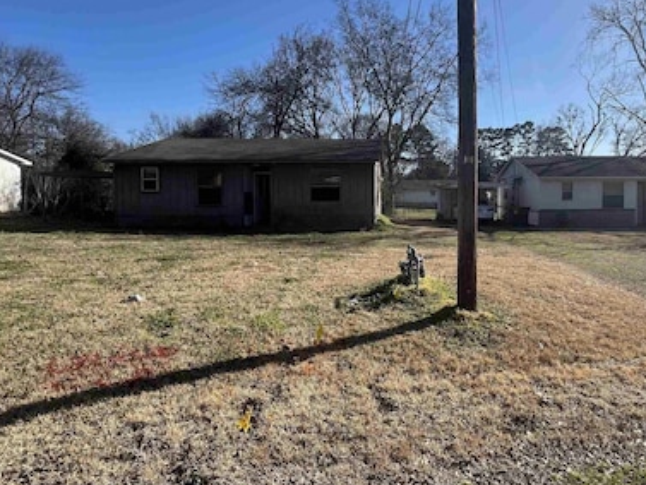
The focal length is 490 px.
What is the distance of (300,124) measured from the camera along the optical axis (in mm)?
34913

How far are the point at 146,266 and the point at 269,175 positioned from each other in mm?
9371

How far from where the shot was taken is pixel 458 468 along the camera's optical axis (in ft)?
9.27

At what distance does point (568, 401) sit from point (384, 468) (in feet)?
5.27

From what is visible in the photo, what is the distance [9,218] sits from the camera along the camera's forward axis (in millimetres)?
20757

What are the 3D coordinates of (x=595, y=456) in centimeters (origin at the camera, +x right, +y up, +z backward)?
(164, -129, -284)

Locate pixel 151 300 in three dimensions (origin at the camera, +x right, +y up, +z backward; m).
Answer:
(-2.12, -0.71, -6.83)

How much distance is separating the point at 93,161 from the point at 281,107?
1309 cm

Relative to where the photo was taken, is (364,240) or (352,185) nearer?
(364,240)

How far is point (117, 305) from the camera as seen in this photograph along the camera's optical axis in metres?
6.58

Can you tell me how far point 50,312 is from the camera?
632cm

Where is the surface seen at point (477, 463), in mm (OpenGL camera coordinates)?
(908, -1279, -2861)

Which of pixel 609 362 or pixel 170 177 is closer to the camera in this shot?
pixel 609 362

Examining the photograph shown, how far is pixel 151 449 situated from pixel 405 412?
160 centimetres

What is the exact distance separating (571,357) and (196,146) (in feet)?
58.5

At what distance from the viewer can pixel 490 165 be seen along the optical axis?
1991 inches

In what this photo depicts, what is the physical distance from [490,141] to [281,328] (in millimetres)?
55354

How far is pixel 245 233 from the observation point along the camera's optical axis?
1697cm

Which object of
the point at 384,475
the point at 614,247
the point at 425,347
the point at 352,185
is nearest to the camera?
the point at 384,475

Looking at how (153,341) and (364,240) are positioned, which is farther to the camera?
(364,240)

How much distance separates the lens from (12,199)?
23347 millimetres

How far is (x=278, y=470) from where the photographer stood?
2.94 m

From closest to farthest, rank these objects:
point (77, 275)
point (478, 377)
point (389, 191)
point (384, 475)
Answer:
point (384, 475), point (478, 377), point (77, 275), point (389, 191)
